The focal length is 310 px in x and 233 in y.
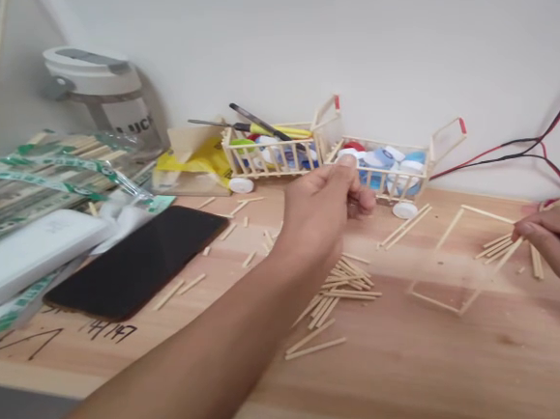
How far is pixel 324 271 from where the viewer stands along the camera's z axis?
23.4 cm

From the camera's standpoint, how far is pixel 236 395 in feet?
0.733

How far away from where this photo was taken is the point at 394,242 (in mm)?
356

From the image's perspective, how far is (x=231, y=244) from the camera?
1.255ft

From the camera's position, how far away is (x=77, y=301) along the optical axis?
0.891 meters

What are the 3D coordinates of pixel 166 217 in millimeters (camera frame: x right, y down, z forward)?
(-277, 26, 908)

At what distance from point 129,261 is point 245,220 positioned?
23.77 inches

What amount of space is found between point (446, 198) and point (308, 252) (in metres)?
0.335

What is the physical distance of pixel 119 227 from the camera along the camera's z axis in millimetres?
398

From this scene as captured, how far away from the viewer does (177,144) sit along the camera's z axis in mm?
429

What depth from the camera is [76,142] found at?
0.444 m

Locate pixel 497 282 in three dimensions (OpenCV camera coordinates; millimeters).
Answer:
(236, 110, 294)

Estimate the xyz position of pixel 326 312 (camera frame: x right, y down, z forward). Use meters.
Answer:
(0.045, 0.129, 0.295)

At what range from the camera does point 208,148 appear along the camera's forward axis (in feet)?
1.489

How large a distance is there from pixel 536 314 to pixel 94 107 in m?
0.638

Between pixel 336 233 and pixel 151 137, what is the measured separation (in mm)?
384

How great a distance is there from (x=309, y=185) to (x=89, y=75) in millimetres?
319
